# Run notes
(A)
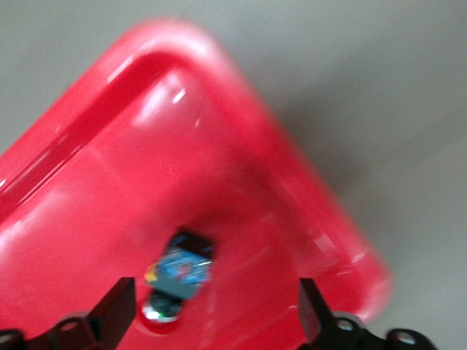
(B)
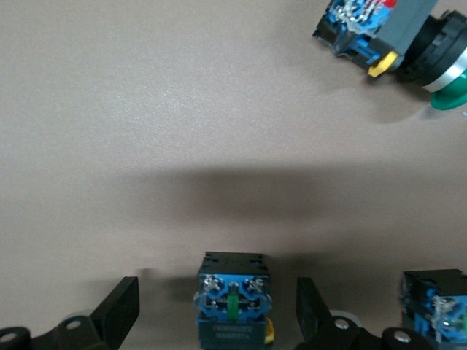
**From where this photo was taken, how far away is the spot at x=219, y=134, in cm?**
15.1cm

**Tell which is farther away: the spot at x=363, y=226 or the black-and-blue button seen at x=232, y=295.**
The spot at x=363, y=226

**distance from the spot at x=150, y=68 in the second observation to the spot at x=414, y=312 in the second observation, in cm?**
19.4cm

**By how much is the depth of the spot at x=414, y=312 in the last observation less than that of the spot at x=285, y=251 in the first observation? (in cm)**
9.1cm

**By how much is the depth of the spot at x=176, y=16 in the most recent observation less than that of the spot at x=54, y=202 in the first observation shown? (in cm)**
7.8cm

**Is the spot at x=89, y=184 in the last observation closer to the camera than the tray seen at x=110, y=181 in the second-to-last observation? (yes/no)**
Yes

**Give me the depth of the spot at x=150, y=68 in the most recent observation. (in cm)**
14.5cm

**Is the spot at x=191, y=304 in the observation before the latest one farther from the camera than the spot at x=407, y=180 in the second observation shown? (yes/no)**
Yes

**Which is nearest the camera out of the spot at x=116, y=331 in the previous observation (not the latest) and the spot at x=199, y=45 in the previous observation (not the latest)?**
The spot at x=116, y=331 in the previous observation (not the latest)

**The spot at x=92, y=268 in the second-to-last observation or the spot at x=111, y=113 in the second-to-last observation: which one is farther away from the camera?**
The spot at x=92, y=268 in the second-to-last observation

